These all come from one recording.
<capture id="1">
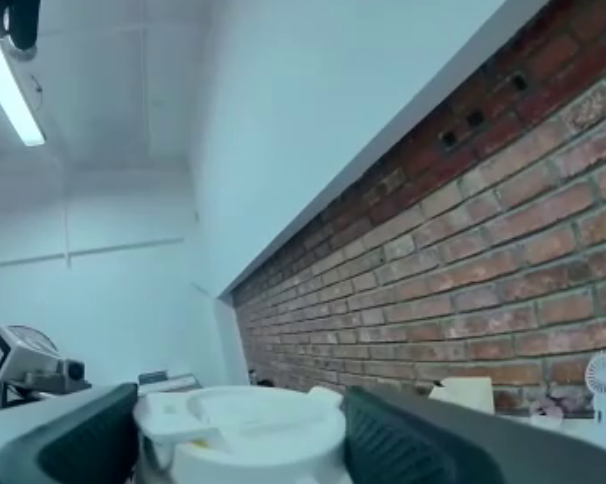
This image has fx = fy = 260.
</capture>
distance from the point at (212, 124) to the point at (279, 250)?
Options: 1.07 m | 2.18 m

1.07 m

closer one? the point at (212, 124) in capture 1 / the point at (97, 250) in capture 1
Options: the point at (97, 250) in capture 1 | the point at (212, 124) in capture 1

the point at (212, 124) in capture 1

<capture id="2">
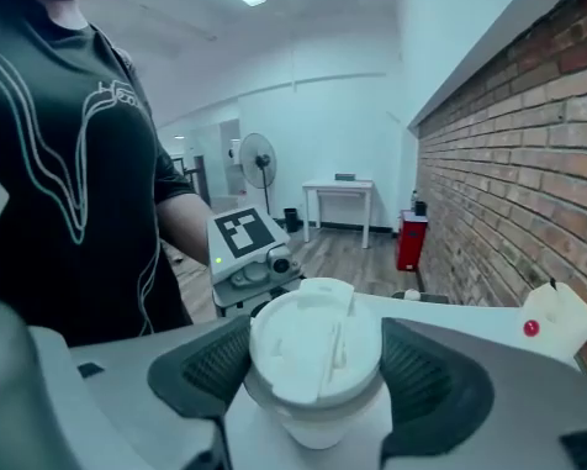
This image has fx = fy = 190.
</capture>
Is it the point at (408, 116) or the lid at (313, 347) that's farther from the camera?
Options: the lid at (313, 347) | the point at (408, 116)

the point at (408, 116)

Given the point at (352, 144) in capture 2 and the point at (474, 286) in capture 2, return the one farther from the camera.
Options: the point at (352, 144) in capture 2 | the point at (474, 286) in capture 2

the point at (352, 144) in capture 2

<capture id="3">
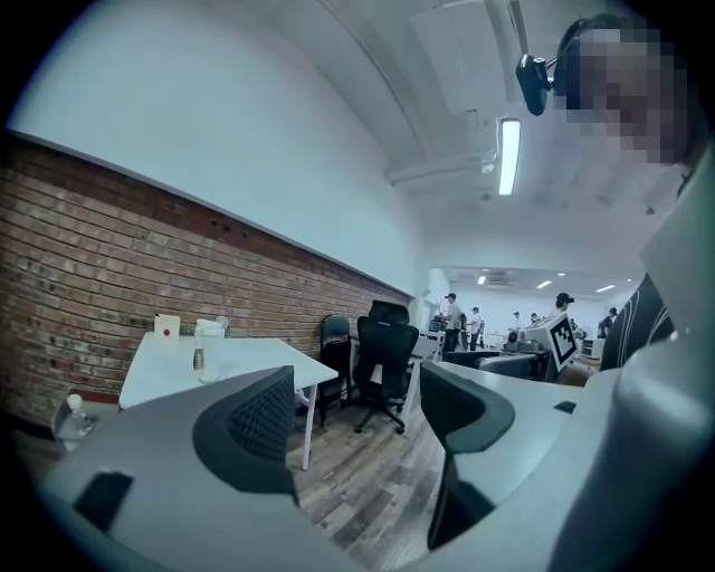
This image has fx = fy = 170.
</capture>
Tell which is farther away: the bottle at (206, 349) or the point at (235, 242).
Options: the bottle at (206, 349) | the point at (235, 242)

the point at (235, 242)

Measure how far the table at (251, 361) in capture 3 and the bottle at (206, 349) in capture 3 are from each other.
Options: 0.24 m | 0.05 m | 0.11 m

0.24 m

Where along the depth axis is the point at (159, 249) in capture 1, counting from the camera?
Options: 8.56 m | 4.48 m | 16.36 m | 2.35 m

2.35 m

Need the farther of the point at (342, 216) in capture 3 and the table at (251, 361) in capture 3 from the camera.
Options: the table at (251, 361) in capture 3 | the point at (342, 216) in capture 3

the point at (342, 216) in capture 3

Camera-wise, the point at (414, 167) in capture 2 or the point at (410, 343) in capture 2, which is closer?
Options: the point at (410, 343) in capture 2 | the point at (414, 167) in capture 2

the point at (410, 343) in capture 2

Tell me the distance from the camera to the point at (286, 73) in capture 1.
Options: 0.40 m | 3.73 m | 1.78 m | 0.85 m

0.85 m

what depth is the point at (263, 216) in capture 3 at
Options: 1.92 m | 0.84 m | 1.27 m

0.84 m

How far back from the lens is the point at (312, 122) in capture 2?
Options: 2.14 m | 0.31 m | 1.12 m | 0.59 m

2.14 m

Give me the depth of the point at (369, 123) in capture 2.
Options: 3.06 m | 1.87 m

1.87 m

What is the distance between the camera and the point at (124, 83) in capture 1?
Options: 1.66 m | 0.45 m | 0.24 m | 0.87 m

1.66 m

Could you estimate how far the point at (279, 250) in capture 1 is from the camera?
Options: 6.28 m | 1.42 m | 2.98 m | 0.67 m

1.42 m

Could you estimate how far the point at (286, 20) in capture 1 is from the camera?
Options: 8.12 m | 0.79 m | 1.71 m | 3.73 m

0.79 m

